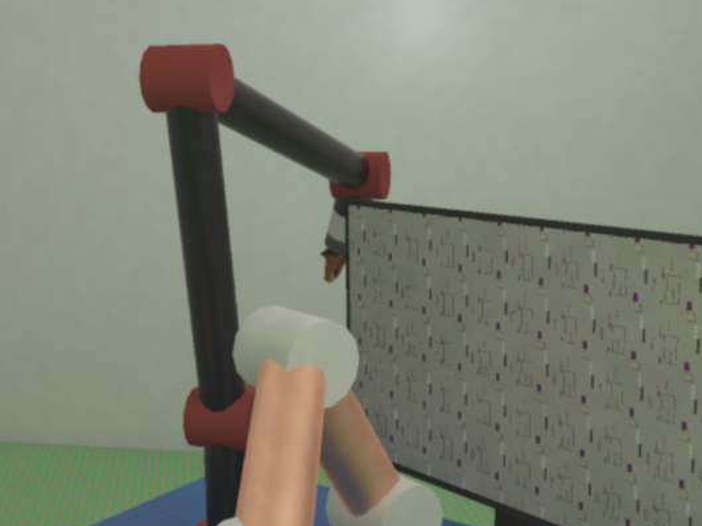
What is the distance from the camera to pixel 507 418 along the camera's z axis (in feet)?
4.270

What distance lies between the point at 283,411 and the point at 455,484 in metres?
0.542

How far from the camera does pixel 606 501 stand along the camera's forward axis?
1201 millimetres

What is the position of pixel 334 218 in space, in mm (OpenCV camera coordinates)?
(-28, -77, 1785)

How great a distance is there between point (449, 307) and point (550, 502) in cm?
27.4

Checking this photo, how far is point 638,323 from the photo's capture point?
44.87 inches

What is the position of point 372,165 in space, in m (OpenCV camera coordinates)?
(0.036, -0.160, 1.712)

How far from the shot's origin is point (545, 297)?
4.044 feet

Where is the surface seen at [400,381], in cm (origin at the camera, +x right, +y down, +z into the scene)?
(6.8, 16.4, 144.5)

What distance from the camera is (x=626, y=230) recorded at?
113.8 centimetres

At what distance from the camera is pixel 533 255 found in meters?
1.239

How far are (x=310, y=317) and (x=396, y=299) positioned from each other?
45.5cm

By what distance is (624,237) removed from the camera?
3.738ft

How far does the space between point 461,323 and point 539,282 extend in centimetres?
14.3

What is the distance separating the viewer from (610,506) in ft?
3.929

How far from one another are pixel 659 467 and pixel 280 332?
464mm

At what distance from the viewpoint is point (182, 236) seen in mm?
1294

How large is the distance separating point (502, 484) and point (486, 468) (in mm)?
30
